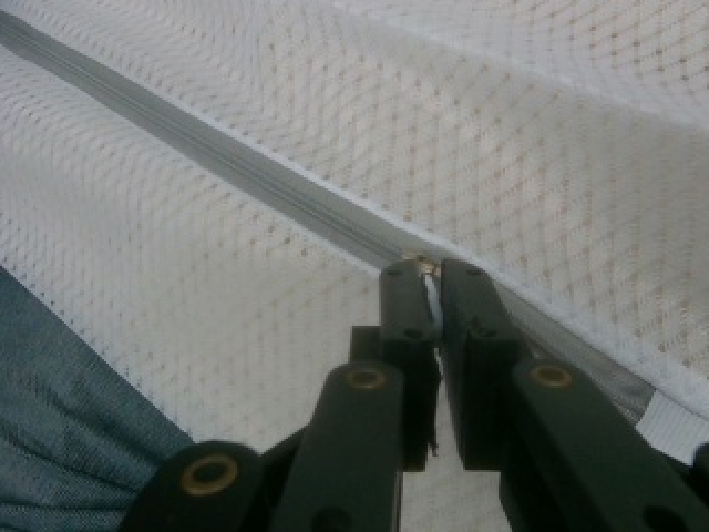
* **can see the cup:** no
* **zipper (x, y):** 191,138
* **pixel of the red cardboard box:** can't see any red cardboard box
